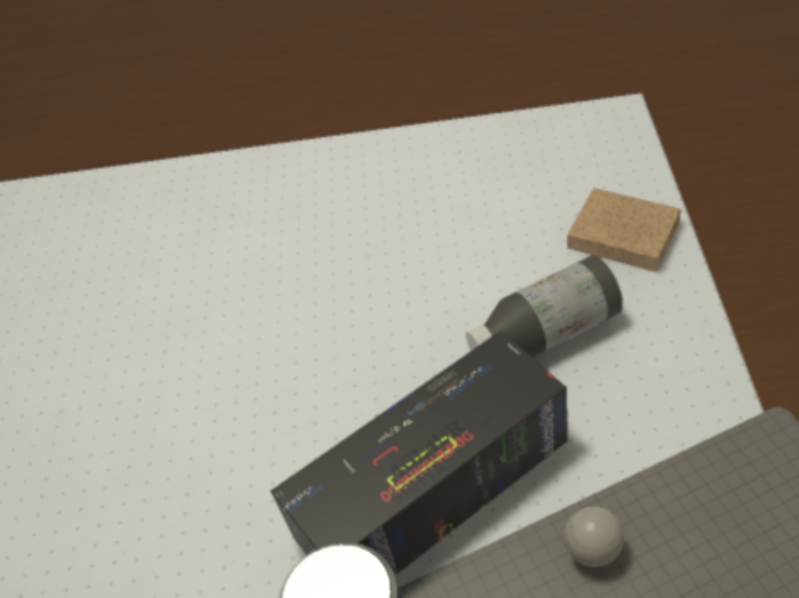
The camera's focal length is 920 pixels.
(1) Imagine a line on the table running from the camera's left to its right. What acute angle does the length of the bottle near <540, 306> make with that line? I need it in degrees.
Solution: roughly 27°
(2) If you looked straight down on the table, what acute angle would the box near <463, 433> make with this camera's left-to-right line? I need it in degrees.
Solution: roughly 36°
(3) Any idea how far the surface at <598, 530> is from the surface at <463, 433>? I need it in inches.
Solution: roughly 4 inches
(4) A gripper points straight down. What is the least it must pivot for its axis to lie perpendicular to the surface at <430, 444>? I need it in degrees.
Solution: roughly 0°
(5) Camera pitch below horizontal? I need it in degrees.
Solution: roughly 47°
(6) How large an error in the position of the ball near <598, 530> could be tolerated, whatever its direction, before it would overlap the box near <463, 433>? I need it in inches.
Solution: roughly 2 inches
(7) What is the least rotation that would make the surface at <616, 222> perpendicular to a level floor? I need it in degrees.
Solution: roughly 90°
